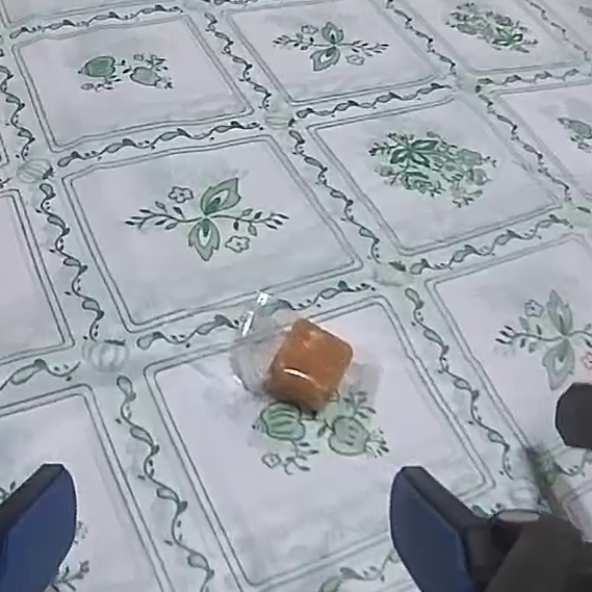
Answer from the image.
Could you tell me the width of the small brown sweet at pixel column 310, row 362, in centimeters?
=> 2.1 cm
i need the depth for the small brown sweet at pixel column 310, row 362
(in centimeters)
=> 22.5 cm
